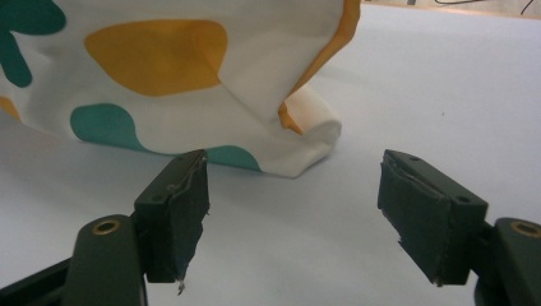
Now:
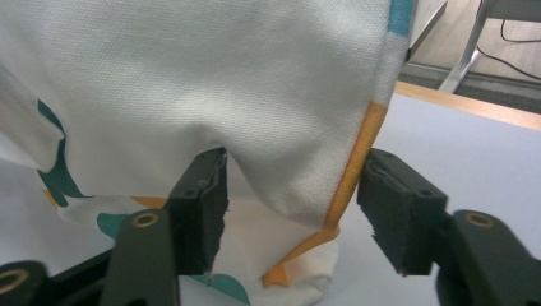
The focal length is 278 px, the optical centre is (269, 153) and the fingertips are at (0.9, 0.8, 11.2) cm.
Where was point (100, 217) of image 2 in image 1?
[75, 115]
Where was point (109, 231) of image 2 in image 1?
[89, 134]
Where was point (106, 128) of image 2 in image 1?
out of view
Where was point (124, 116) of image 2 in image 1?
out of view
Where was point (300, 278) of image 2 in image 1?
[310, 126]
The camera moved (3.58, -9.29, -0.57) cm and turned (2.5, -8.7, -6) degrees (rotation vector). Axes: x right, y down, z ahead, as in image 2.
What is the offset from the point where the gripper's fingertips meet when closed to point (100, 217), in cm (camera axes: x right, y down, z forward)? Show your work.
Same point in image 1: (75, 115)
Lens distortion: small
Without the rotation = (75, 115) rotated by (-2.5, 8.7, 6) degrees = (137, 114)
Shift in y = 114 − 217 = -103 px
Pixels from centre = 114 − 153 = -39 px
Depth = (focal length × move down − pixels from centre × move ahead) / shift = (278 × (-9.29) − (-39) × (-0.57)) / (-103) = (-2582.62 − 22.23) / (-103) = -2604.85 / (-103) = 25.3 cm
Right of the camera ≈ -15.6 cm
Down from the camera ≈ 5.8 cm
Offset = (right, down, depth) − fingertips = (-15.6, 5.8, 25.3) − (0.9, 0.8, 11.2) = (-16.5, 5.0, 14.1) cm
Between the fingers? no
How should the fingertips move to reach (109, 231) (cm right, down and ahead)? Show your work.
Same point in image 1: (89, 134)
Lens distortion: small
Without the rotation = (89, 134) rotated by (-2.5, 8.7, 6) degrees = (146, 132)
Shift in y = 132 − 231 = -99 px
Pixels from centre = 132 − 153 = -21 px
Depth = (focal length × move down − pixels from centre × move ahead) / shift = (278 × (-9.29) − (-21) × (-0.57)) / (-99) = (-2582.62 − 11.97) / (-99) = -2594.59 / (-99) = 26.2 cm
Right of the camera ≈ -15.3 cm
Down from the camera ≈ 7.4 cm
Offset = (right, down, depth) − fingertips = (-15.3, 7.4, 26.2) − (0.9, 0.8, 11.2) = (-16.2, 6.6, 15.0) cm
Between the fingers? no
